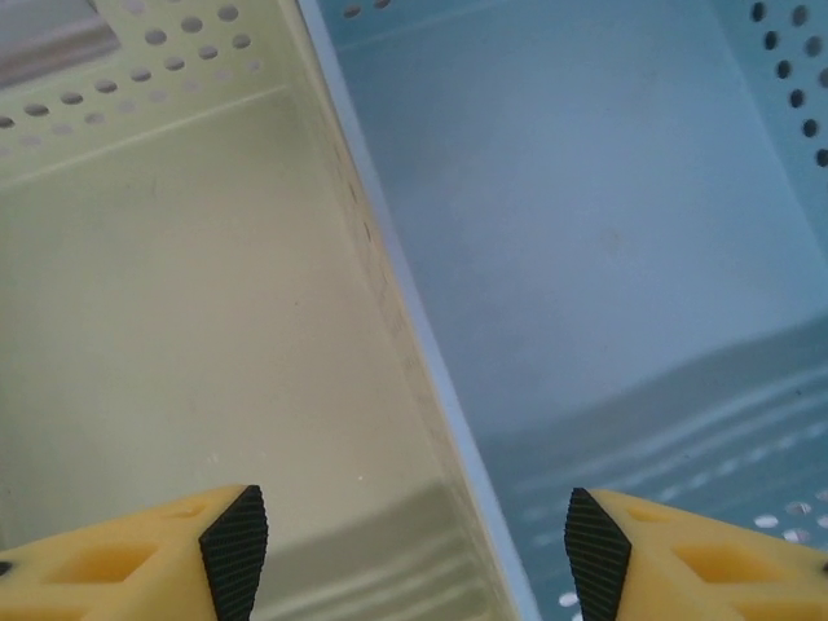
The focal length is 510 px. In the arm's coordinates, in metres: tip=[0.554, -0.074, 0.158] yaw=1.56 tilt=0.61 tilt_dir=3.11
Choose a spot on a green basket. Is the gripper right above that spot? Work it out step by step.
Green basket: pixel (157, 324)
Going straight down, the gripper lands at: (413, 439)
Offset right in the picture ≈ -0.118 m
Offset up in the picture ≈ 0.052 m
Picture right, in the arm's axes = (cos(yaw), sin(yaw)) = (cos(1.56), sin(1.56)) = (0.011, 1.000)
Picture up, in the arm's axes = (-sin(yaw), cos(yaw)) = (-1.000, 0.011)
Move = offset right × picture right + offset up × picture up = -0.118 × (0.011, 1.000) + 0.052 × (-1.000, 0.011) = (-0.053, -0.117) m
Goal = tip + move = (0.554, -0.074) + (-0.053, -0.117) = (0.501, -0.191) m
Distance to move = √((-0.053)² + (-0.117)²) = 0.128 m
Lined up (within 0.02 m)? 0.128 ≥ 0.02, so no
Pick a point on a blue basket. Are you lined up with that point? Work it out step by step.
Blue basket: pixel (621, 194)
Going straight down, the gripper lands at: (413, 439)
Offset right in the picture ≈ 0.101 m
Offset up in the picture ≈ 0.115 m
Picture right, in the arm's axes = (cos(yaw), sin(yaw)) = (cos(1.56), sin(1.56)) = (0.011, 1.000)
Picture up, in the arm's axes = (-sin(yaw), cos(yaw)) = (-1.000, 0.011)
Move = offset right × picture right + offset up × picture up = 0.101 × (0.011, 1.000) + 0.115 × (-1.000, 0.011) = (-0.114, 0.102) m
Goal = tip + move = (0.554, -0.074) + (-0.114, 0.102) = (0.440, 0.028) m
Distance to move = √((-0.114)² + 0.102²) = 0.153 m
Lined up (within 0.02 m)? 0.153 ≥ 0.02, so no
